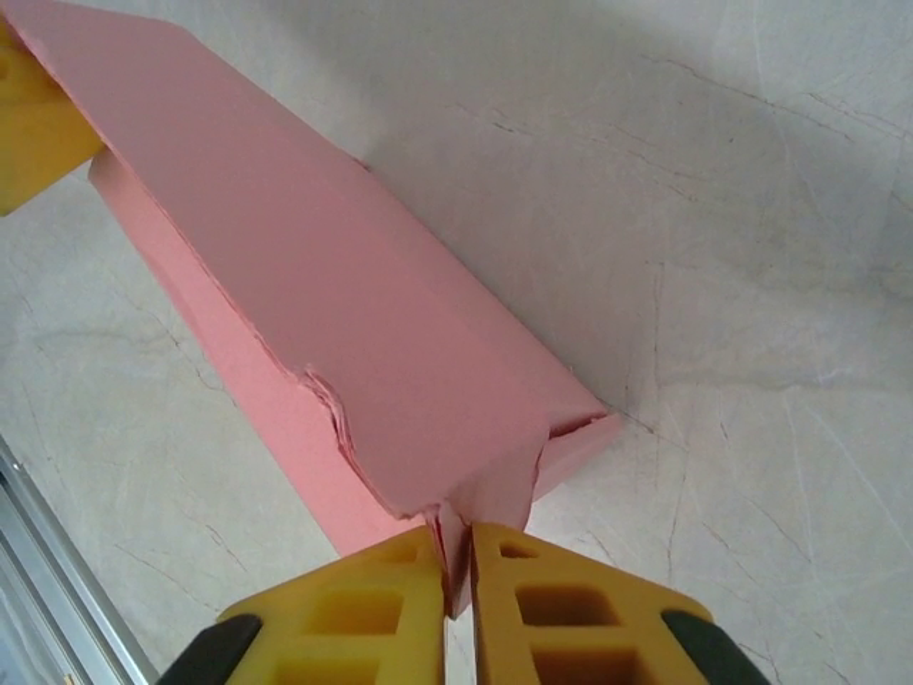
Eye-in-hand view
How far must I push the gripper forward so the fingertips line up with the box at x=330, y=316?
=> Around 0.5 in
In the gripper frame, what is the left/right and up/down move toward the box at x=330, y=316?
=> Left: 0.8 in; up: 1.5 in
